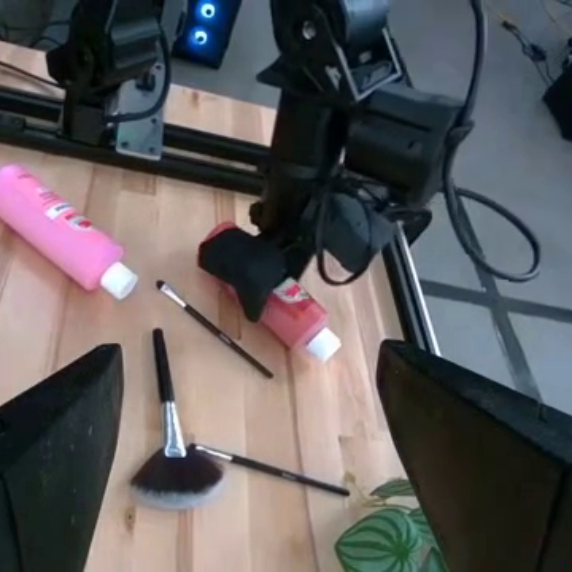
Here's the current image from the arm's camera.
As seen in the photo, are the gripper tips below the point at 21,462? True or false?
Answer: False.
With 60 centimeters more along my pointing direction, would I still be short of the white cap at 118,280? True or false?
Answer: false
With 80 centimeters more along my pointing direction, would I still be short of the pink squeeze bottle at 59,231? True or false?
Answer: false
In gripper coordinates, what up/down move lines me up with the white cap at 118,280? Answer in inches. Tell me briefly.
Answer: It's 4.0 inches down in the gripper's frame.
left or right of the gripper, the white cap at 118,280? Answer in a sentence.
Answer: To bring the tool in line with the white cap at 118,280, nudge it left.
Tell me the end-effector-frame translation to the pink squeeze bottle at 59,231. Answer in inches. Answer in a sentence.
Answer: Move the gripper 5.8 inches to the left, 2.4 inches down and 13.7 inches forward.
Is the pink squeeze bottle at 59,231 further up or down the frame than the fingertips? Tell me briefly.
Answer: In the frame, the pink squeeze bottle at 59,231 appears further up.
